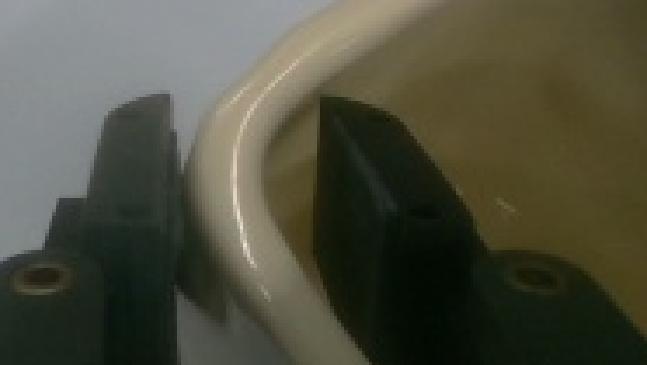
Operator: Would you say the cup seen at (547, 43) is behind pixel (224, 151), depth-wise, from the camera's view?
Robot: Yes.
Operator: Pixel (266, 349) vs pixel (241, 19): is the first one farther from the camera?
Robot: No.
Operator: Please determine how far apart pixel (224, 151) and the cup seen at (547, 43) are. Use millimetres.
Robot: Roughly 54 mm in a straight line.
Operator: closest to cam between pixel (255, 325) and pixel (78, 67)?
Robot: Pixel (255, 325), by the look of it.
Operator: Please give distance of pixel (266, 349) from pixel (78, 67). Use millimetres.
Robot: About 143 mm apart.
Operator: Estimate the camera's range to pixel (74, 26). Use millimetres.
Robot: 198 mm or so.
